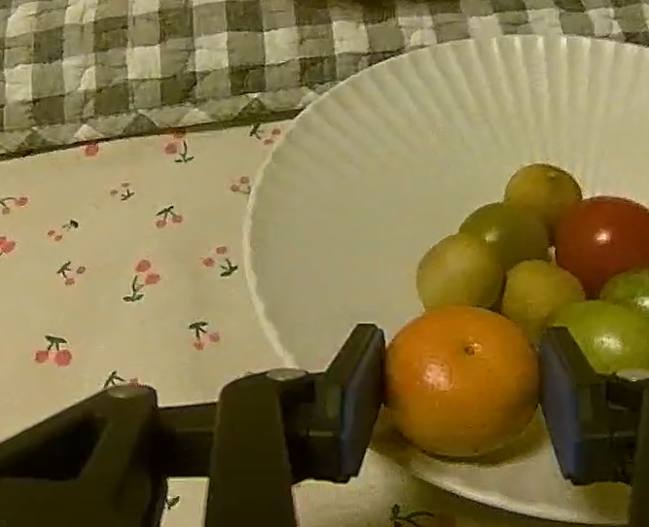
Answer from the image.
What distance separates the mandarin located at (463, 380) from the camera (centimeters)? I'd estimate 13.8 cm.
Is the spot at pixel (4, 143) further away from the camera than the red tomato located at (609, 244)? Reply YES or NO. YES
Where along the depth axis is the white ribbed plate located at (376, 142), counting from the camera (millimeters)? The white ribbed plate located at (376, 142) sits about 257 mm away.
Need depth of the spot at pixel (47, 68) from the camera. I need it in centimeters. Maybe 30.6 cm.
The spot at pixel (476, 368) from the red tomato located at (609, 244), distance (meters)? About 0.096 m, straight-line.
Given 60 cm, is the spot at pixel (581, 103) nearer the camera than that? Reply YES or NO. YES
